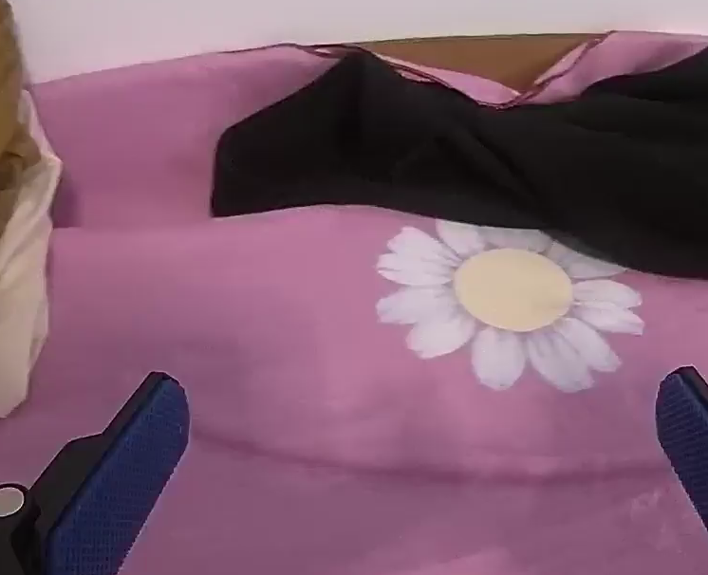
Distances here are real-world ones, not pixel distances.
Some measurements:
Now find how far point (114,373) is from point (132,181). around 22.0 centimetres
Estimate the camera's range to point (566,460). around 23.7 centimetres
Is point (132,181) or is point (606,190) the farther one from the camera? point (132,181)
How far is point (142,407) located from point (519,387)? around 20.8 centimetres
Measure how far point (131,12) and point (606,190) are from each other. around 36.7 centimetres
